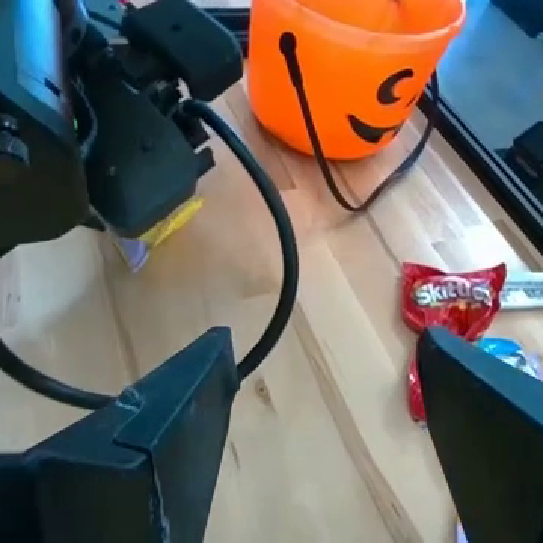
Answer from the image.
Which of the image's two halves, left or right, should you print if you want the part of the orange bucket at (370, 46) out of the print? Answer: left
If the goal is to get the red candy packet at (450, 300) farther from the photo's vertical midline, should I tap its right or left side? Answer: left
